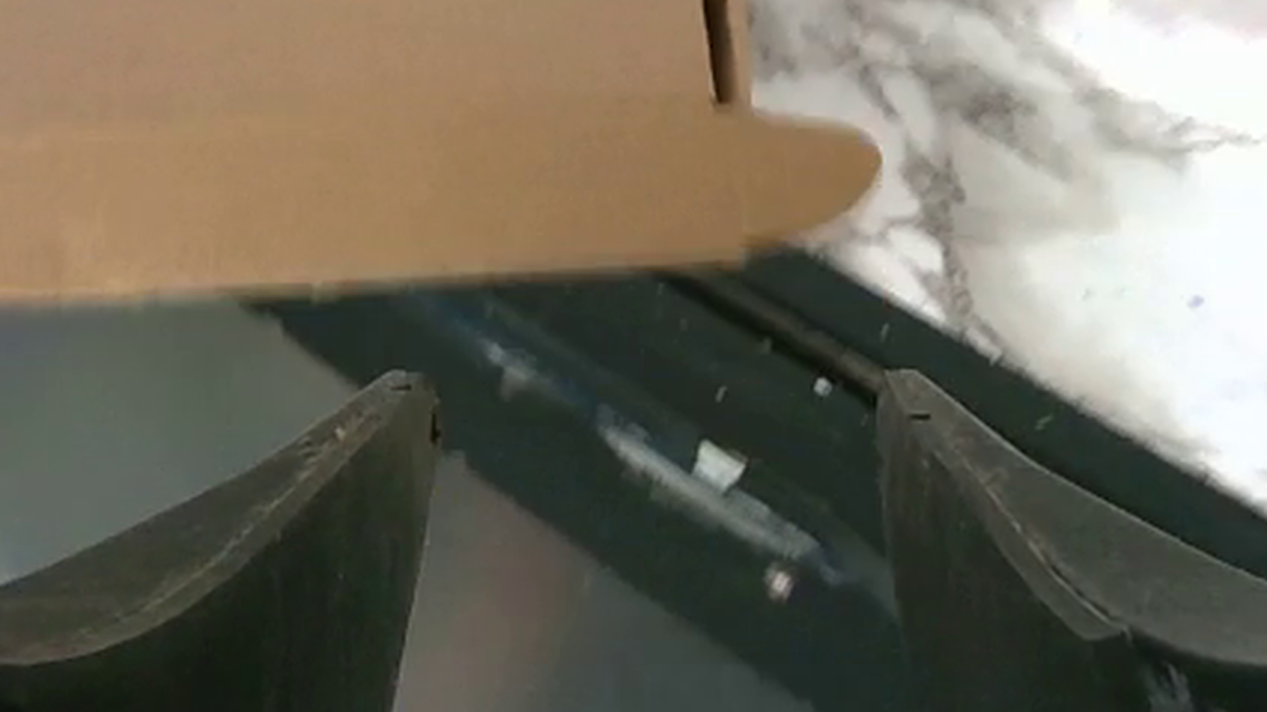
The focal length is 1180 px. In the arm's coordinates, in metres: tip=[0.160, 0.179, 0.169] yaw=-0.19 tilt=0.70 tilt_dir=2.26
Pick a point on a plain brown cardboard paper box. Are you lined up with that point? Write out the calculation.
Plain brown cardboard paper box: pixel (338, 70)
Spot straight below the gripper: (1049, 69)
Offset right in the image ≈ -0.086 m
Offset up in the image ≈ 0.021 m
Image right, in the arm's axes = (cos(yaw), sin(yaw)) = (cos(-0.19), sin(-0.19)) = (0.982, -0.189)
Image up, in the arm's axes = (-sin(yaw), cos(yaw)) = (0.189, 0.982)
Move = offset right × image right + offset up × image up = -0.086 × (0.982, -0.189) + 0.021 × (0.189, 0.982) = (-0.080, 0.037) m
New position = tip + move = (0.160, 0.179) + (-0.080, 0.037) = (0.080, 0.216) m
Distance to move = √((-0.080)² + 0.037²) = 0.088 m
Lined up (within 0.02 m)? 0.088 ≥ 0.02, so no
